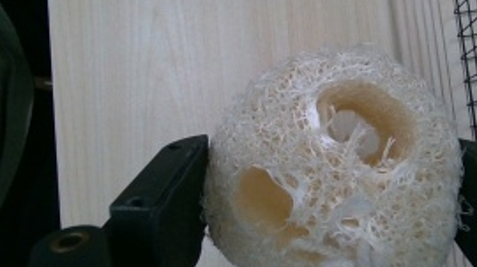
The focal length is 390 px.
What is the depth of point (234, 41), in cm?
23.0
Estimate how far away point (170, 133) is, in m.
0.229
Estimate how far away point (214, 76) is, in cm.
23.0
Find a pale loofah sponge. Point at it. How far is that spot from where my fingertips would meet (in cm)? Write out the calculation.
Where the fingertips would meet: at (319, 154), depth ≈ 11.2 cm
Pale loofah sponge: at (334, 177), depth ≈ 7.9 cm
Forward = object depth - fingertip depth = 7.9 - 11.2 = -3.3 cm
Right of the fingertips ≈ 0.1 cm
Down from the fingertips ≈ 0.3 cm
Distance = √(forward² + right² + down²) = √((-3.3)² + 0.1² + 0.3²) = 3.3 cm
